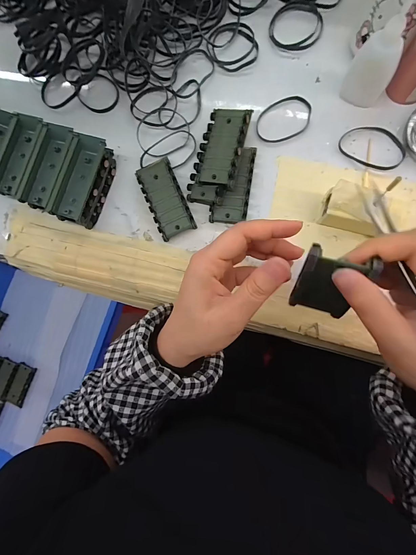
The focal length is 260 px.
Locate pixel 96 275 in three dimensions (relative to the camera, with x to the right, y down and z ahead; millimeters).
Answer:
(-134, -3, 315)

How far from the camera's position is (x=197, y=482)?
1.240ft

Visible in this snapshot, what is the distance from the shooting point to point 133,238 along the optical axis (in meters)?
0.320

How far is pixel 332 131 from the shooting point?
30.6 centimetres

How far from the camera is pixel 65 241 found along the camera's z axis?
32.8 cm

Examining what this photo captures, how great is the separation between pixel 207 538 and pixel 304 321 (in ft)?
1.052

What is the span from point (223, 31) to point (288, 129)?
0.525 ft

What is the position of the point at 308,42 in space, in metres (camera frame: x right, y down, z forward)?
(0.122, -0.286, 0.320)

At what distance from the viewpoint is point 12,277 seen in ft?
2.132

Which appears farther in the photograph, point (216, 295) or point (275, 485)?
point (275, 485)

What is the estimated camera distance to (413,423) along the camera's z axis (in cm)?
19.3

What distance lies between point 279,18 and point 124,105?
22.1 cm

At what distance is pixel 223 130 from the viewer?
0.290 metres

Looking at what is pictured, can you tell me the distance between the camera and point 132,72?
33.6 centimetres

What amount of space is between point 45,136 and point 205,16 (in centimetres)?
24.5

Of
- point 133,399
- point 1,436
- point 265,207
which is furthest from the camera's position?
point 1,436

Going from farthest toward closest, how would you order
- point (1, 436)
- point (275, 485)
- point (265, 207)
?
point (1, 436), point (275, 485), point (265, 207)

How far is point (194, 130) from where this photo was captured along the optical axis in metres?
0.319

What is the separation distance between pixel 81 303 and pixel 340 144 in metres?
0.594

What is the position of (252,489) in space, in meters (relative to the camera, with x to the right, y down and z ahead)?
(0.065, 0.308, 0.382)

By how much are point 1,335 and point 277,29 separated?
804 millimetres

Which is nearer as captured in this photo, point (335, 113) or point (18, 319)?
point (335, 113)

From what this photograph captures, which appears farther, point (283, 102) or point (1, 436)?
point (1, 436)
